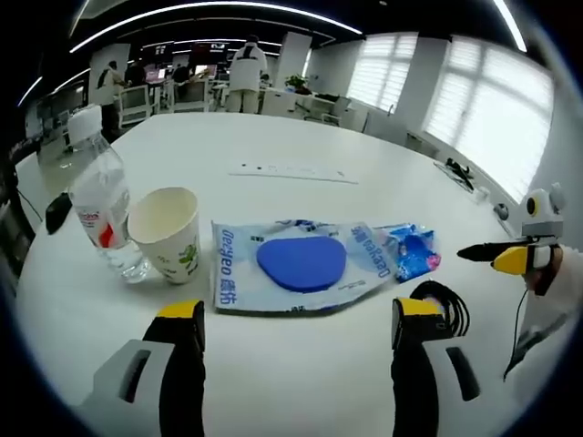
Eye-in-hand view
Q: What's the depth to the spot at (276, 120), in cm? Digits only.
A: 77.0
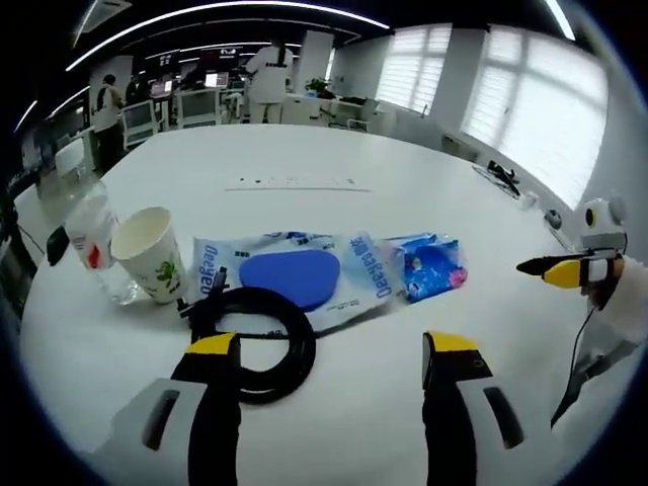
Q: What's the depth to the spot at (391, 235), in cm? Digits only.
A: 33.3
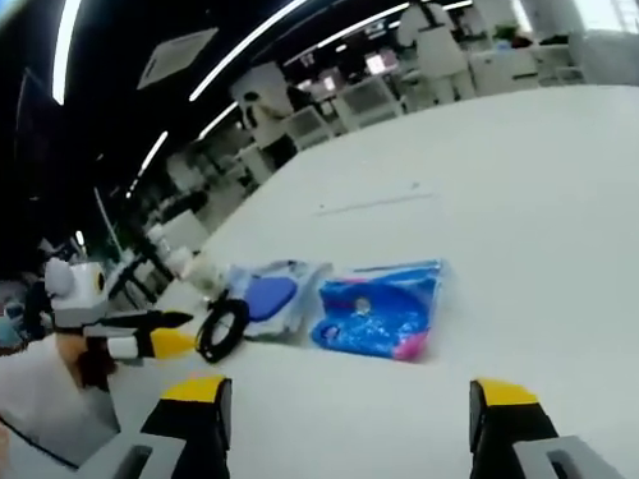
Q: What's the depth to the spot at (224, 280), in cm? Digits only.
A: 45.9
